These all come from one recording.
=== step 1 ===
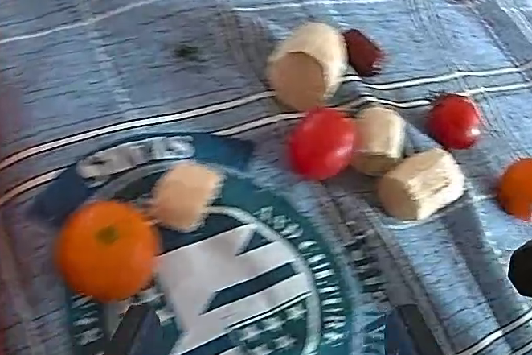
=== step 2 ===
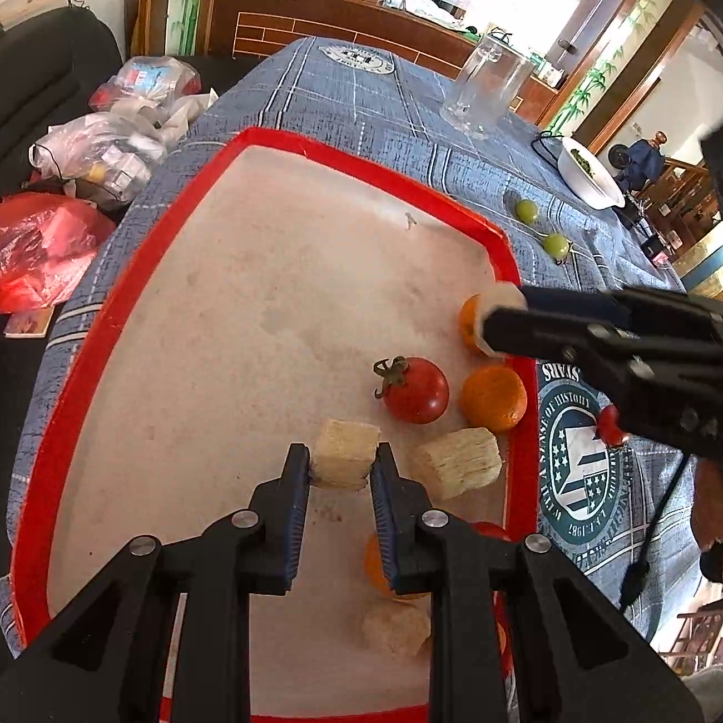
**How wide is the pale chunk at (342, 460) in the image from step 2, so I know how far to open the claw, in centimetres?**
2.0

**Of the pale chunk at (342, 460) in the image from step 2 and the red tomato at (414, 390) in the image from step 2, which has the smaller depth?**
pale chunk

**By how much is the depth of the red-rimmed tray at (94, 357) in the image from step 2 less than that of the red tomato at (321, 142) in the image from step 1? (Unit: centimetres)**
10.7

